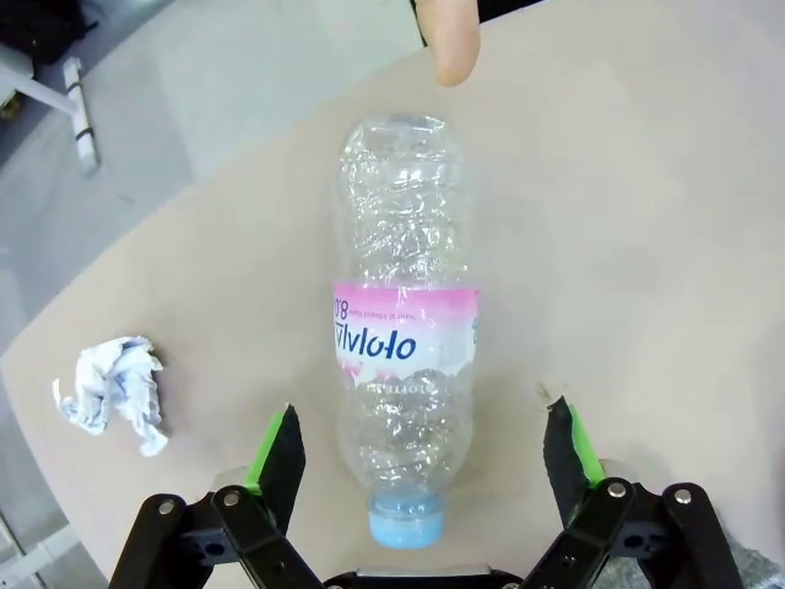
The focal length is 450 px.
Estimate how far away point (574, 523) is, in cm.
8.3
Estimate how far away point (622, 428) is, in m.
0.190
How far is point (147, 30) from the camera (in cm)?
112.9
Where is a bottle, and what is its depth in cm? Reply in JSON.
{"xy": [407, 295], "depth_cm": 14.3}
